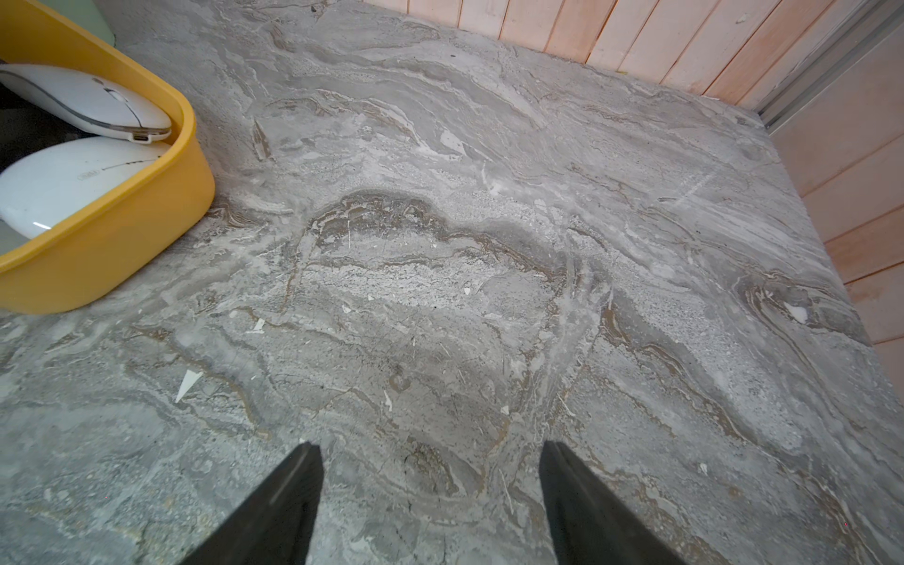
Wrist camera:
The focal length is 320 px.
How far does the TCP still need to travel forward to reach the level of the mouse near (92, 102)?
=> Around 6.5 in.
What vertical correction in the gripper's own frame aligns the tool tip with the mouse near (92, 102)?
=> Up by 3.6 in.
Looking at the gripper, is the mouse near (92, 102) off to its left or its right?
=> Left.
